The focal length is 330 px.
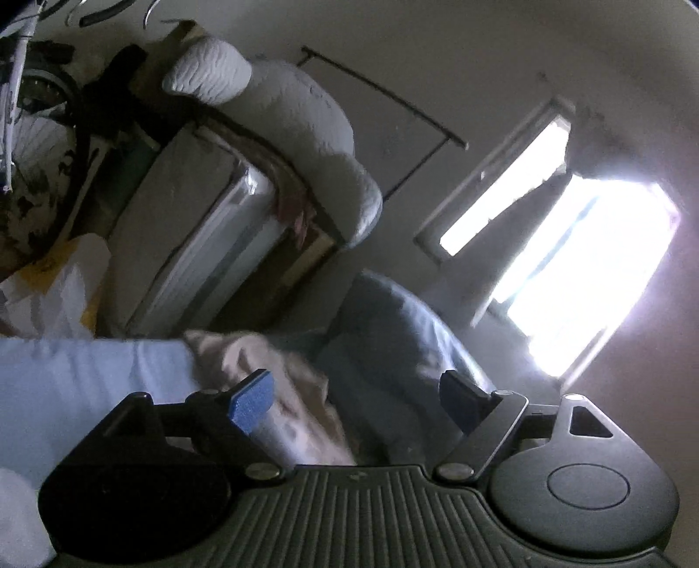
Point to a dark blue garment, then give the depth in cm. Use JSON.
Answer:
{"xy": [393, 349], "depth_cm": 77.6}

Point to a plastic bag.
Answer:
[57, 288]

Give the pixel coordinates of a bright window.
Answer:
(581, 271)

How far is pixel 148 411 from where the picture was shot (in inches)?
2.86

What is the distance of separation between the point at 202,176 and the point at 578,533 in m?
0.877

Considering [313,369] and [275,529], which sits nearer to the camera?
[275,529]

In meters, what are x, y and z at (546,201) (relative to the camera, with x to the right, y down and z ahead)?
(0.730, -0.376, 1.104)

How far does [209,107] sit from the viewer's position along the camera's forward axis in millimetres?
704

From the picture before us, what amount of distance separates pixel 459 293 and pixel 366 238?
0.443m

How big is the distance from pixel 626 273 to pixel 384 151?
119.6cm

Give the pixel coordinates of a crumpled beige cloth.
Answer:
(279,393)

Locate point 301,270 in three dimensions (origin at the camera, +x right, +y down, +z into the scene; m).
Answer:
(-0.221, -0.094, 1.178)

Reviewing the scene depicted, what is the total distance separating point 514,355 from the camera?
3.807 ft

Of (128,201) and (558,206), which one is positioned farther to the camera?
(558,206)

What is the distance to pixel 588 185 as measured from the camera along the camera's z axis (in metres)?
1.154

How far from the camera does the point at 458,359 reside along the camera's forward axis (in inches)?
33.41

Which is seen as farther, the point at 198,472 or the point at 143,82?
the point at 143,82

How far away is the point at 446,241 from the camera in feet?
4.299

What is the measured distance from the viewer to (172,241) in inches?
28.25

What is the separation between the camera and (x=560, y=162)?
1203 millimetres

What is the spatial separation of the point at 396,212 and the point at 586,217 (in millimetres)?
871

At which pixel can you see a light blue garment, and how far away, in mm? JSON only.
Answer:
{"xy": [87, 384], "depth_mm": 271}
